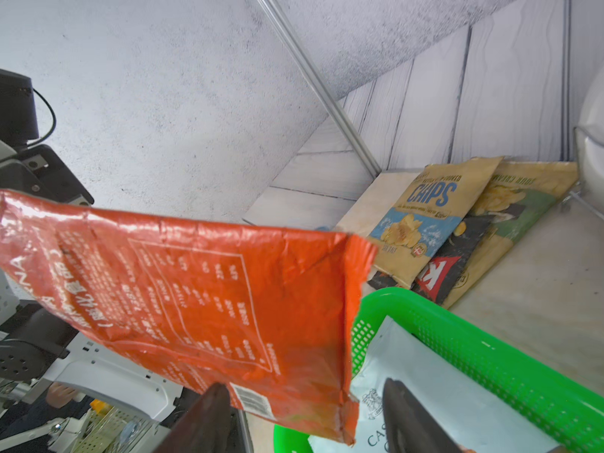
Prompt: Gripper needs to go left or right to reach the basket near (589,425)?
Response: Right.

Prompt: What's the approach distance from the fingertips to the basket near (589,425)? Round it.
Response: About 0.05 m.

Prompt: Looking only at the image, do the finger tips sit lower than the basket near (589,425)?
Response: No.

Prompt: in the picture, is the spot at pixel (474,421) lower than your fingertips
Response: Yes.

